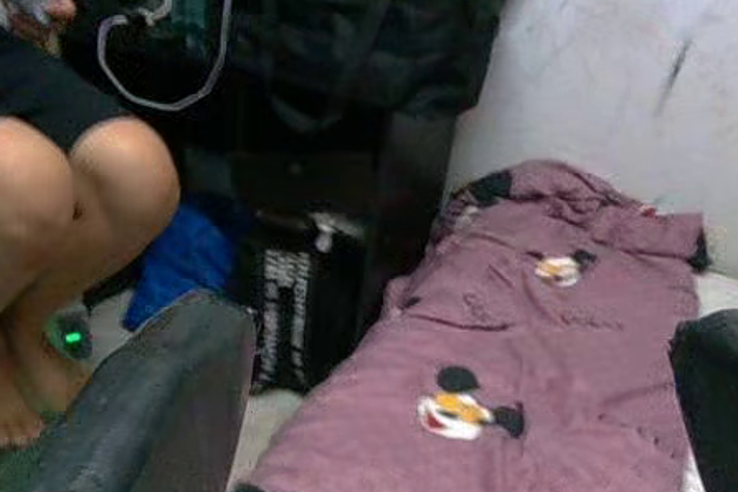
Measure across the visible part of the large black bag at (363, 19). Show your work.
Real size ≈ 40.8 cm
Opposite edges: (235, 19), (497, 19)
Apparent size = 497 − 235 = 262 px
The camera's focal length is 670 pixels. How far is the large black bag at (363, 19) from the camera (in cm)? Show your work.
Depth = focal length × real size ÷ apparent size = 670 × 40.8 ÷ 262 = 104.3 cm
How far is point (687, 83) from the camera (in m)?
1.213
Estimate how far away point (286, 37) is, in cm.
101.5
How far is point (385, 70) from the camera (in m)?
0.987
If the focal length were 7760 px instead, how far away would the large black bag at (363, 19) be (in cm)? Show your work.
Depth = focal length × real size ÷ apparent size = 7760 × 40.8 ÷ 262 = 1208.4 cm
